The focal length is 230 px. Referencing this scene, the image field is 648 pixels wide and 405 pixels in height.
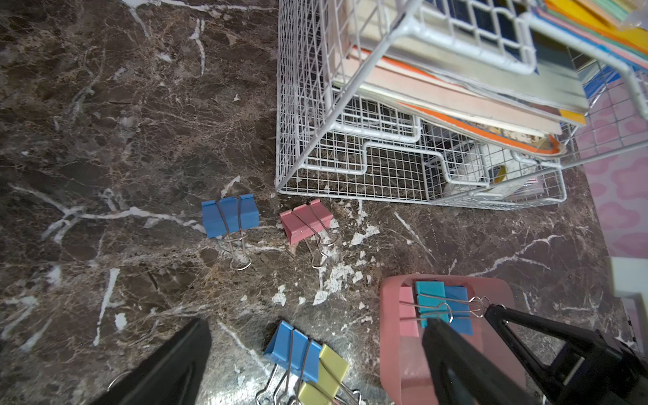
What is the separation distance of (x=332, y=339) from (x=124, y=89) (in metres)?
0.322

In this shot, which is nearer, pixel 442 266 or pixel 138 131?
pixel 138 131

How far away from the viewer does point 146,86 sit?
233mm

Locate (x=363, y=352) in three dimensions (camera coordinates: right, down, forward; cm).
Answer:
(5.2, 15.7, 25.2)

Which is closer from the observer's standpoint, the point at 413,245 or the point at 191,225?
the point at 191,225

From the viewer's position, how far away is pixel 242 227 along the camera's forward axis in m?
0.226

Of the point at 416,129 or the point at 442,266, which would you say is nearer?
the point at 416,129

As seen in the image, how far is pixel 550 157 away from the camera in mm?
170

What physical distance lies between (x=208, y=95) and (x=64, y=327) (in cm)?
23.0

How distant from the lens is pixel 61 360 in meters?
0.172

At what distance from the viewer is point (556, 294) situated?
383mm

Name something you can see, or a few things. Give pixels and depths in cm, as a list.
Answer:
- pink clip (305, 220): 23.9 cm
- blue clip (230, 216): 21.5 cm

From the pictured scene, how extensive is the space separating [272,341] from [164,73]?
0.925 ft

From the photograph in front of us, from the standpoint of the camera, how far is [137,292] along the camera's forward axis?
196 millimetres

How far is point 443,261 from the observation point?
31.4 cm

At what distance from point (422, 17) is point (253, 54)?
26.7 centimetres

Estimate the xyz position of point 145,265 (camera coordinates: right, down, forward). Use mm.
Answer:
(-152, 53, 202)

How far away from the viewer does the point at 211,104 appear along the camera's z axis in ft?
0.827
